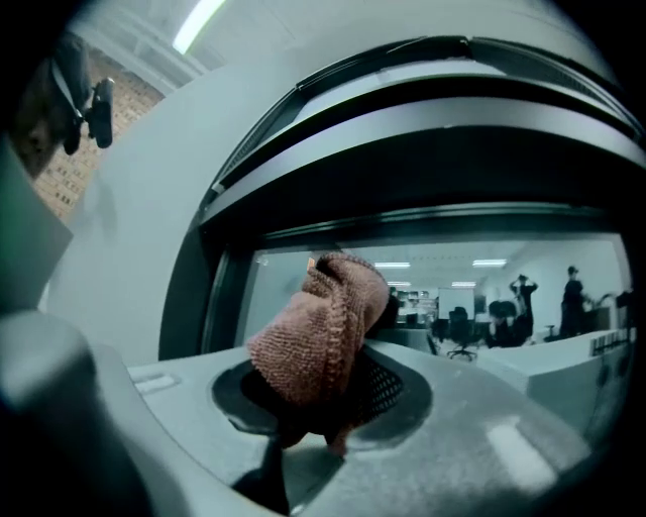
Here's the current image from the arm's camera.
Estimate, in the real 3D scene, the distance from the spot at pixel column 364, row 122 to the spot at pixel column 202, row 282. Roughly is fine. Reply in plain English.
I get 419 millimeters.
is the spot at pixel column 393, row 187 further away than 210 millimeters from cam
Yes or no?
no
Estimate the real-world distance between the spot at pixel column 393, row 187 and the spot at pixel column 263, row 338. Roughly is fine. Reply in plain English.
Best guess: 153 millimeters.
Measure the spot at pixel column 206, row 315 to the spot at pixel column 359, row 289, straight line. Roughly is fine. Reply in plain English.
About 396 millimeters apart.
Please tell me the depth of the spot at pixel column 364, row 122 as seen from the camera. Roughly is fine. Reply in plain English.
108 millimeters, roughly.
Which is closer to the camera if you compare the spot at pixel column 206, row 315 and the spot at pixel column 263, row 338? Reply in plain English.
Should be the spot at pixel column 263, row 338.
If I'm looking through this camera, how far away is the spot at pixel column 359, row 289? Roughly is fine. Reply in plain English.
I'd say 75 millimeters.
